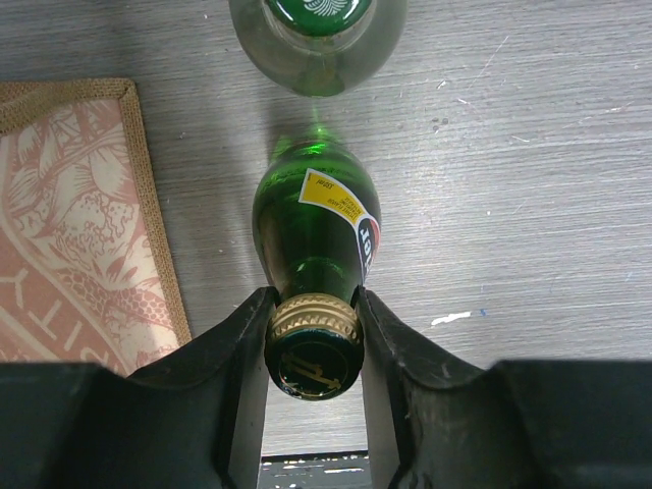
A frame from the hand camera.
Could you tell me the width of the gold-rimmed green cap at x=313, y=348? -> 0.027 m
What's the camera depth reading for the gold-rimmed green cap at x=313, y=348? -> 0.107 m
What distance is the green bottle at x=318, y=48 from the camera at? -> 0.113 m
